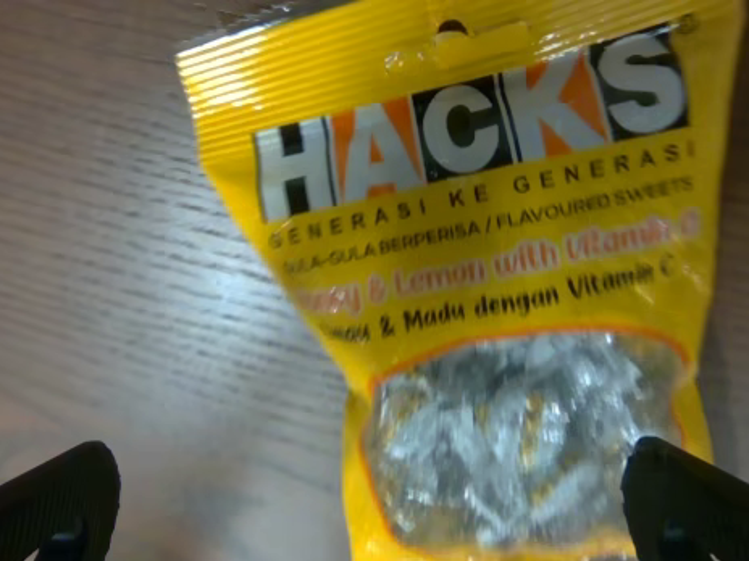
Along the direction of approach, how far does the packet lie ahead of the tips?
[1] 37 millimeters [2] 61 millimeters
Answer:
[1] 37 millimeters
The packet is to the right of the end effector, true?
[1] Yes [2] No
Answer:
[1] Yes
